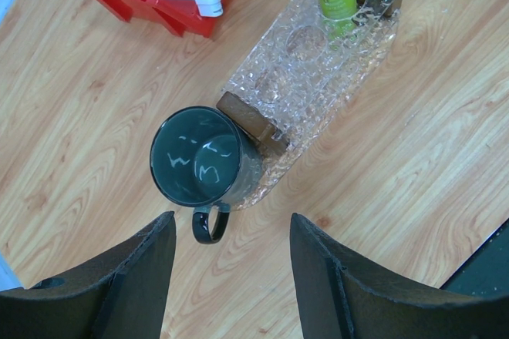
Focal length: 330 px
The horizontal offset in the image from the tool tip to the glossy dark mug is 3 cm left.
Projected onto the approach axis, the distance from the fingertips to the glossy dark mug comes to 18 cm.
